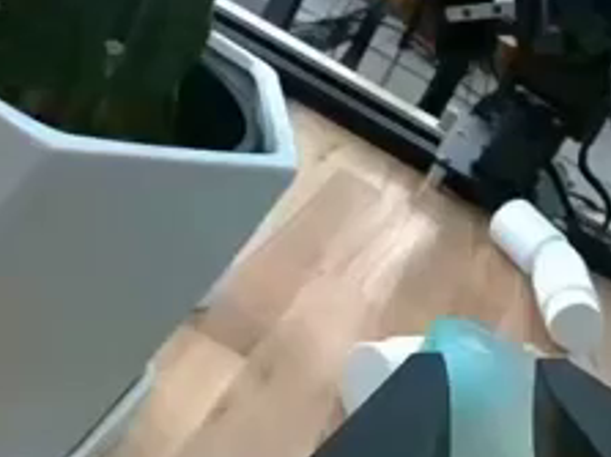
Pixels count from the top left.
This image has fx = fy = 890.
Q1. what is distance of the surface at (469, 132) to the camera
(in cm) No need to be exact.
A1. 77 cm

Q2. what is distance of the surface at (604, 198) to the camera
(in cm) No need to be exact.
A2. 77 cm

Q3. what is distance of the surface at (360, 149) to the camera
(in cm) No need to be exact.
A3. 75 cm

